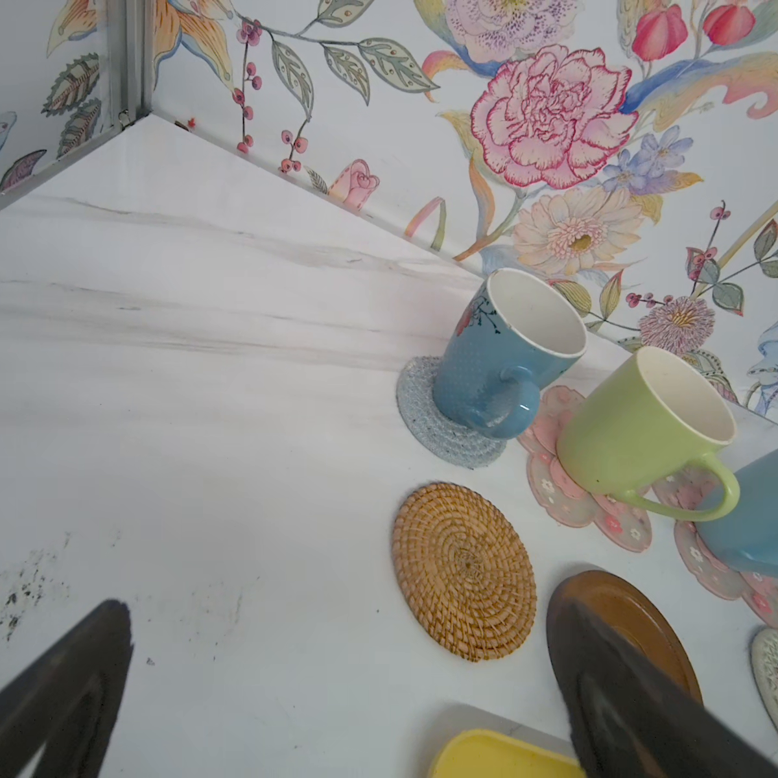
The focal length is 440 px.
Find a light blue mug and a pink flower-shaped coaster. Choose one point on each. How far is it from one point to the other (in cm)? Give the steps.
Light blue mug: at (518, 338), depth ≈ 28.2 cm
Pink flower-shaped coaster: at (579, 509), depth ≈ 36.5 cm
Gap in the image plane ≈ 15.1 cm
Depth gap = 36.5 − 28.2 = 8.3 cm
Straight-line distance = √(gap in the image plane² + depth gap²) = √(15.1² + 8.3²) = 17.2 cm
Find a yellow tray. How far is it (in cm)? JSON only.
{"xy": [497, 749], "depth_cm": 23.1}
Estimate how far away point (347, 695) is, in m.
0.229
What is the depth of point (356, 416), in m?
0.340
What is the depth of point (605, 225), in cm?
51.5
